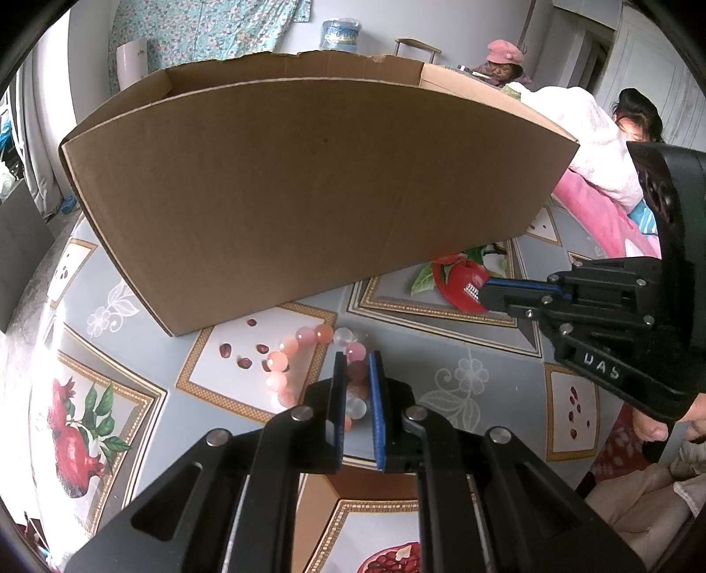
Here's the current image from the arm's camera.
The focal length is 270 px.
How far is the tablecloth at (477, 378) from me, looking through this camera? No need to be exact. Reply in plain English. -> The depth of the tablecloth at (477, 378) is 128 millimeters.
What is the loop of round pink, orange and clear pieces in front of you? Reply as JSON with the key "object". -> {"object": "bead bracelet"}
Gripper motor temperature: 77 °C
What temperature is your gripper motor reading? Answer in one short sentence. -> My gripper motor is reading 77 °C.
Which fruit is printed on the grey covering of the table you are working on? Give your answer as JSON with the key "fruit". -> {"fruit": "pomegranate"}
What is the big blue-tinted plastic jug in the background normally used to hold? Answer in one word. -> Water
